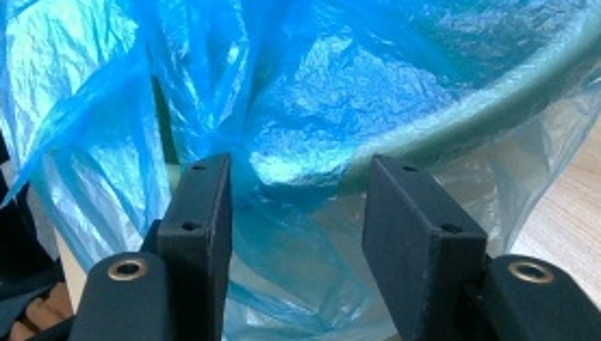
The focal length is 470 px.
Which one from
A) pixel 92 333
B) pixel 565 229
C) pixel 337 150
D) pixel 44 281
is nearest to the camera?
pixel 92 333

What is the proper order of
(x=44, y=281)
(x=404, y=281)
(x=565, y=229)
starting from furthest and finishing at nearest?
(x=44, y=281) > (x=565, y=229) > (x=404, y=281)

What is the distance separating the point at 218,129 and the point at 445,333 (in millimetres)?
77

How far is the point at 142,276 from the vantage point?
6.7 cm

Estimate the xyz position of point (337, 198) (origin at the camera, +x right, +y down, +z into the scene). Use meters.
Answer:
(0.009, 0.007, 0.115)

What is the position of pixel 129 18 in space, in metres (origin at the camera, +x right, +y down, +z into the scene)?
(-0.057, -0.051, 0.152)

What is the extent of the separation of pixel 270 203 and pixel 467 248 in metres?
0.052

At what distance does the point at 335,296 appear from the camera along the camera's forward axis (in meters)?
0.135

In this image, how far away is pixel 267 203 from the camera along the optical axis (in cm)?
11.5

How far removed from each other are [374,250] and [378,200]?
0.40 inches

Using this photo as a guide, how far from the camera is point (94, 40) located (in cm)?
15.1

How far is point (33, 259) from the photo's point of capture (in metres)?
0.532

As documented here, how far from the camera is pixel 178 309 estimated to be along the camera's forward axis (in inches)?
2.92

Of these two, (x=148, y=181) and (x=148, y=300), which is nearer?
(x=148, y=300)

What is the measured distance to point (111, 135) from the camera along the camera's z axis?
13.7cm

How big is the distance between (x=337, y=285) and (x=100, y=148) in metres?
0.080

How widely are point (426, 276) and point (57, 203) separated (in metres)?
0.121

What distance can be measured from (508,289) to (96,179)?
11.4 centimetres

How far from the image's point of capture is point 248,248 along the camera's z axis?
0.123 metres

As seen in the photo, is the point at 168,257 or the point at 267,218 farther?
the point at 267,218

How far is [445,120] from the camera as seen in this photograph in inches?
4.62

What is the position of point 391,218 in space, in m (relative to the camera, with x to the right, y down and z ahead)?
(0.017, 0.009, 0.090)
